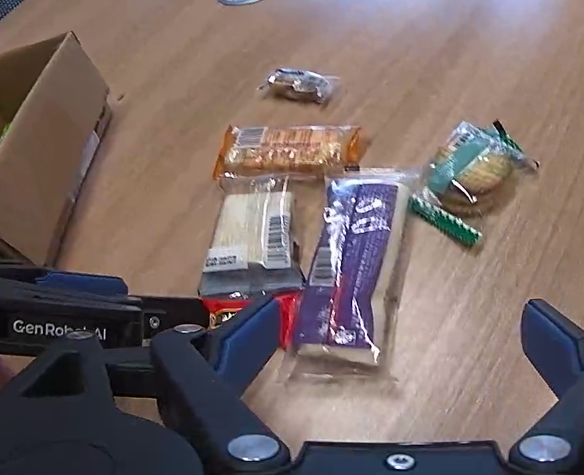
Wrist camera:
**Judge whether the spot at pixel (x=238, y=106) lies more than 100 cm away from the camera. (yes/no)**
no

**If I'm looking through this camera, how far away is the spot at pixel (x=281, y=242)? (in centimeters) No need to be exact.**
It's 31 cm away.

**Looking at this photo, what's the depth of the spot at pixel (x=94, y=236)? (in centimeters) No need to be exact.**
Its depth is about 39 cm.

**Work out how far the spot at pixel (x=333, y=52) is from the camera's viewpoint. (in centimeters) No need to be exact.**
Around 44 cm.

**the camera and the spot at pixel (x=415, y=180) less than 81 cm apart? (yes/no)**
yes

